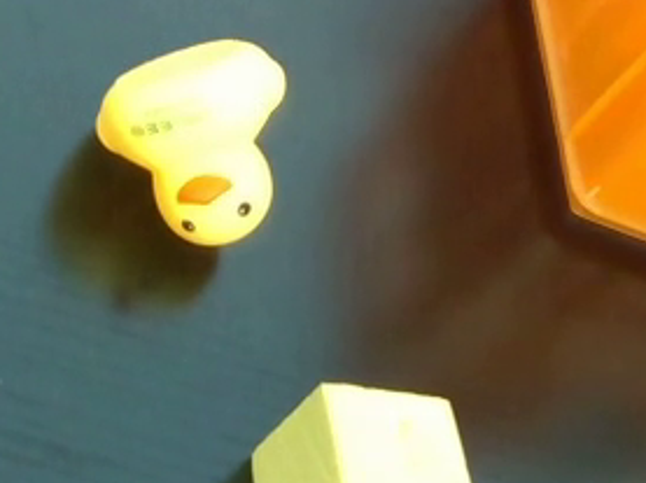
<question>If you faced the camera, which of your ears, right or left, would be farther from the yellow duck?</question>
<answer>Left</answer>
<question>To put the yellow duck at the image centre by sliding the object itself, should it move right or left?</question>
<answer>Right</answer>
